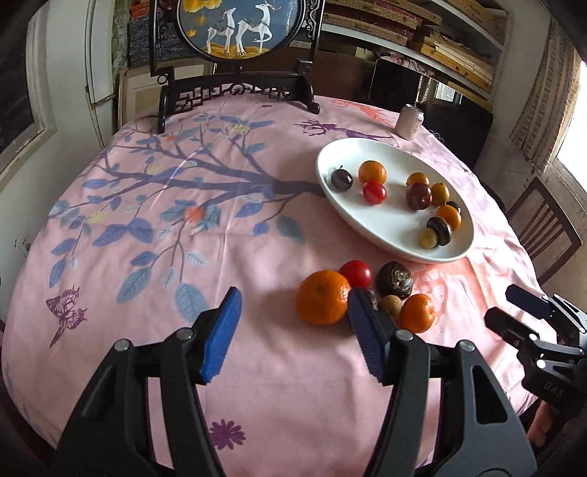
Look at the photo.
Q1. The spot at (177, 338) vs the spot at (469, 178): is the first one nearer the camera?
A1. yep

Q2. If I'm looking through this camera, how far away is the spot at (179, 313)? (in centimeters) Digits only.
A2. 16.4

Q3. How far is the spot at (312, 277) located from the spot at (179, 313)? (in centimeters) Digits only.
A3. 11.6

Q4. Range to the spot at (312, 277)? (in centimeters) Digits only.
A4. 17.5

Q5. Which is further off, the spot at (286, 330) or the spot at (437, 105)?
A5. spot at (437, 105)

